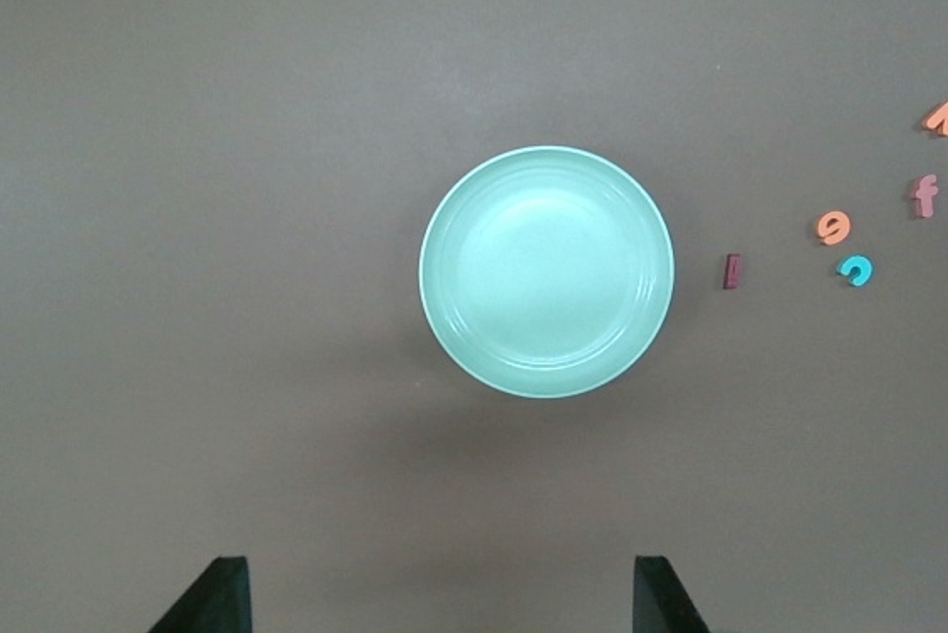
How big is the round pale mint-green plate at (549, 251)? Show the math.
True span ≈ 19.7 cm
Opposite edges: (420, 272), (673, 272)
Span in the image = 673 − 420 = 253 px
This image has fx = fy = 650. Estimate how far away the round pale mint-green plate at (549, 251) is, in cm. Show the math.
Distance from the camera = focal length × true span ÷ span in the image = 650 × 19.7 ÷ 253 = 50.6 cm
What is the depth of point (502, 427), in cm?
55.7
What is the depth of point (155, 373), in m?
0.55
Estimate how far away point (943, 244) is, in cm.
52.3
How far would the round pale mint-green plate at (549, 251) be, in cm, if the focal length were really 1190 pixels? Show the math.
Distance from the camera = focal length × true span ÷ span in the image = 1190 × 19.7 ÷ 253 = 92.7 cm
